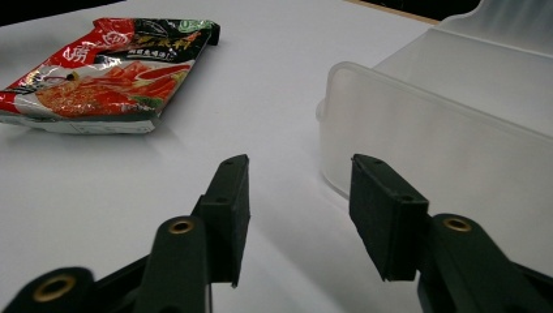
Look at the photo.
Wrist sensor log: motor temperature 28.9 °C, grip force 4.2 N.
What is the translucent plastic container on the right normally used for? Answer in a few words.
Storing or holding things
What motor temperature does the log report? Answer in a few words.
28.9 °C
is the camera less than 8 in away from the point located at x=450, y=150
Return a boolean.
True
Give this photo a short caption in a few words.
Open gripper near packet and plastic bin
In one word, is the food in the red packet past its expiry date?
Unknown
